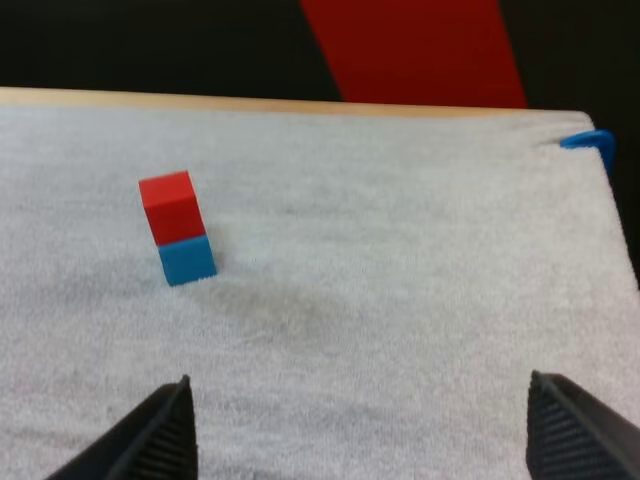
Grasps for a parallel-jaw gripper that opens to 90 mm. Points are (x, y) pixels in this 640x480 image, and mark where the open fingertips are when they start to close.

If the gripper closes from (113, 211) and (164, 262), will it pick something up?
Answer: No

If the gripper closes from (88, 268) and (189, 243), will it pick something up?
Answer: No

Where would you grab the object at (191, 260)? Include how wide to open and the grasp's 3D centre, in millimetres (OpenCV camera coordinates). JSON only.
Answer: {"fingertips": [[136, 231], [212, 211]], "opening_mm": 61, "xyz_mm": [-122, -23, 488]}

